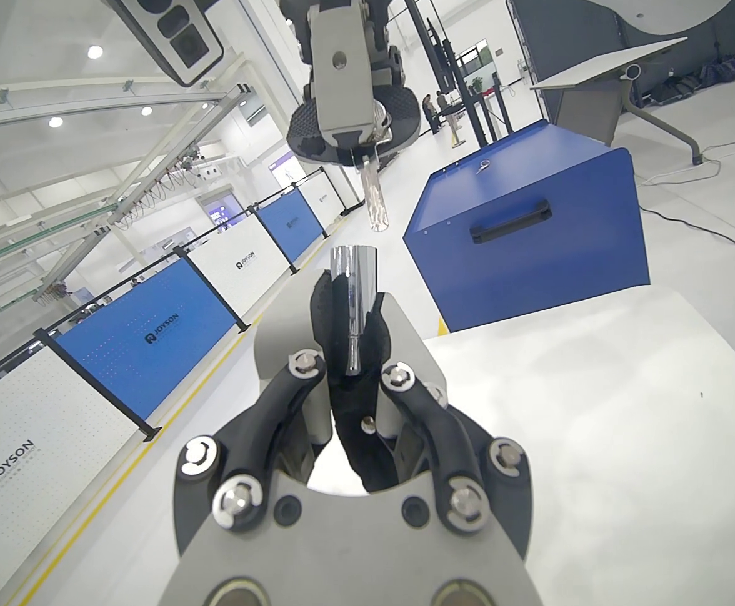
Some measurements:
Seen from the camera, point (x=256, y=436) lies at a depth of 7 centimetres.
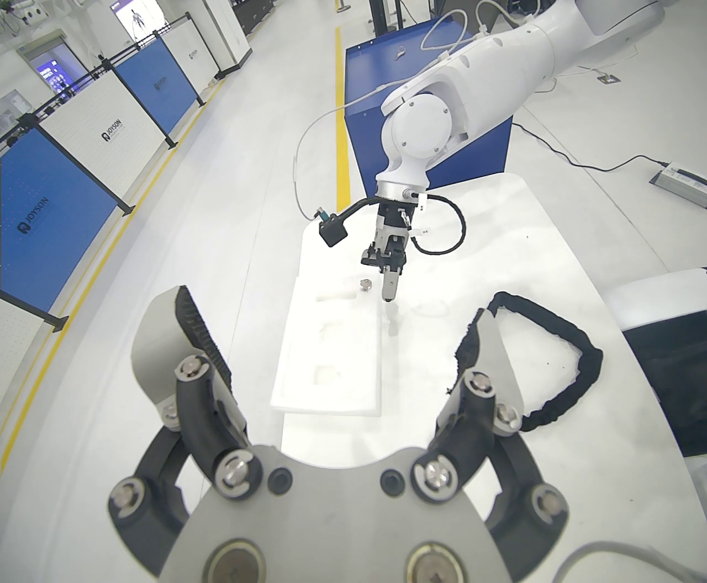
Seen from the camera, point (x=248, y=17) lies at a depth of 562 centimetres.
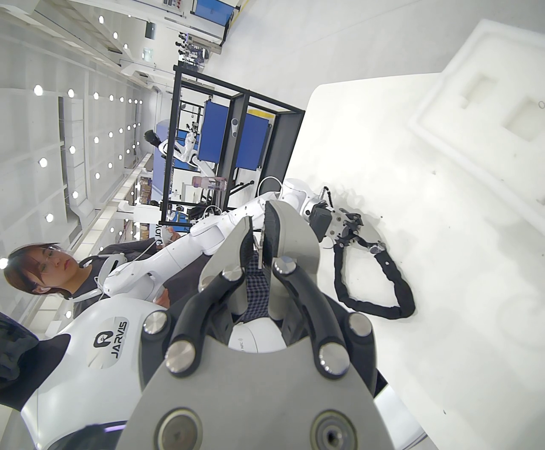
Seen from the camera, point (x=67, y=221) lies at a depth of 457 centimetres.
